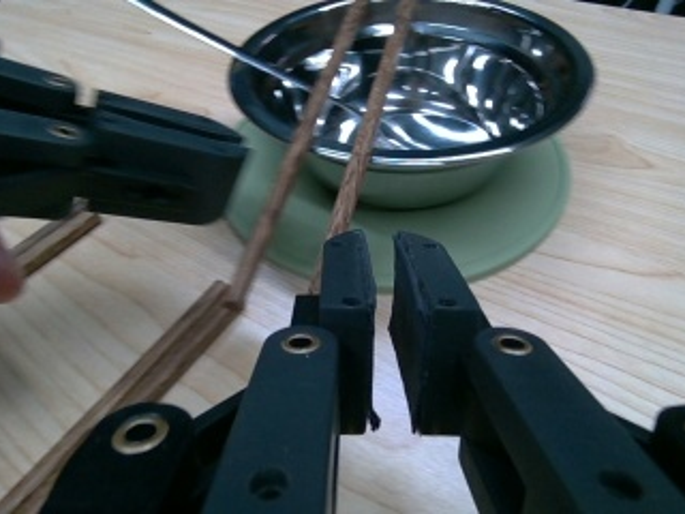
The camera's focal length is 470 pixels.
[request] How far off is the sticks @ (356,176) from whoever took this picture?
[reply] 14.0 cm
[request] From the camera, how far is the bowl @ (424,97)?
[reply] 22.6 cm
[request] Answer this for the image: the spot at pixel (536,114) closer to the camera than the spot at pixel (673,43)? Reply YES or NO.
[reply] YES
[request] Guess how far the spot at pixel (628,253) is from the lens.
[reply] 17.6 cm
[request] So how far away from us is the spot at pixel (320,412) in this picture?
[reply] 5.5 cm
